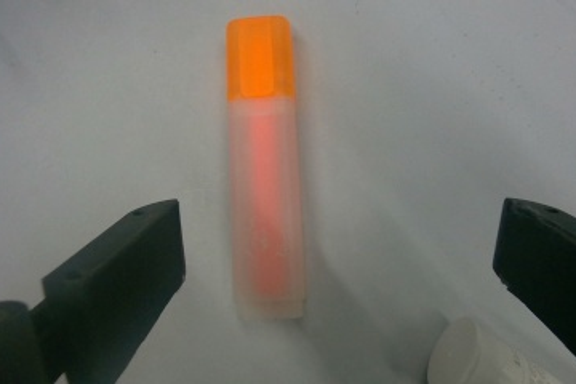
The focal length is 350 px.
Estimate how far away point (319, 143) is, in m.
0.141
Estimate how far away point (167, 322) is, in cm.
13.3
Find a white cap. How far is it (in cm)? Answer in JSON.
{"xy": [484, 360], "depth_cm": 10.2}
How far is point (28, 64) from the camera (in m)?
0.152
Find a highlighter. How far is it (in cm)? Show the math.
Location: (261, 168)
Opposite edges: (229, 168), (298, 166)
Apparent size = √((298 - 229)² + (168 - 166)²) = 69 px
True size ≈ 2.6 cm
Distance from the camera = focal length · true size / apparent size = 350 · 2.6 / 69 = 13.2 cm
